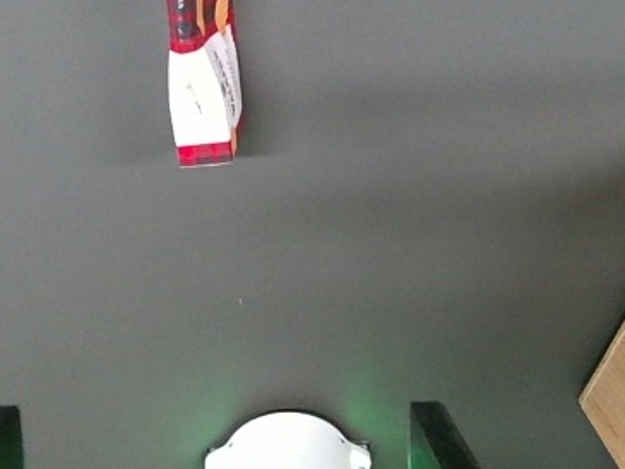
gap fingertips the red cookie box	34.9 centimeters
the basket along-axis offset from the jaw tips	not in view
